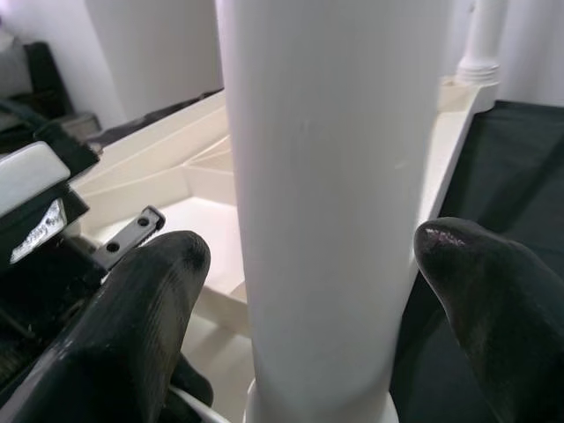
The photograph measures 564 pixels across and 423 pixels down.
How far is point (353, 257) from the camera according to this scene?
63mm

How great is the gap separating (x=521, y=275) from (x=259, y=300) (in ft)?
0.163

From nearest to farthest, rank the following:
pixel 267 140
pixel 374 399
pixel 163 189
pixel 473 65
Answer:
pixel 267 140 < pixel 374 399 < pixel 163 189 < pixel 473 65

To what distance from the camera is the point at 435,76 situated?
58mm

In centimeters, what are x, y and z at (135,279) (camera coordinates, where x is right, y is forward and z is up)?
(-2.7, 6.6, -1.4)

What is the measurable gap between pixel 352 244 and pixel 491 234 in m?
0.040

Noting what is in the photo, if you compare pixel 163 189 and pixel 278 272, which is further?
pixel 163 189

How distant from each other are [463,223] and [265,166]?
2.32 inches

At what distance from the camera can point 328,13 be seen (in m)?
0.047

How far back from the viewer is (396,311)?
0.075 meters

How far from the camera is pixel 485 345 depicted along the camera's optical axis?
0.068 metres

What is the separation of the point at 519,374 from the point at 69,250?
129 mm

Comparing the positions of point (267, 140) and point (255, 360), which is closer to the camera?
point (267, 140)

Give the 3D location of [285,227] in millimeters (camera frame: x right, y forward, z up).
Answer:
(1, 61, -4)

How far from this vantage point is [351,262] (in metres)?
0.063

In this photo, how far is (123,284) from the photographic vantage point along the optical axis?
0.064 metres

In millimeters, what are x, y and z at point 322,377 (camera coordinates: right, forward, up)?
(8, 74, -35)

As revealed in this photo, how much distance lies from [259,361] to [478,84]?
497mm

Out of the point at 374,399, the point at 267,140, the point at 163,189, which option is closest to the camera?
the point at 267,140

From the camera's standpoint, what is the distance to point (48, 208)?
0.334ft

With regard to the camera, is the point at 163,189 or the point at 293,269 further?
the point at 163,189

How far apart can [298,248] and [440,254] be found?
0.044 m

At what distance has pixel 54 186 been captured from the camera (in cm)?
10.2
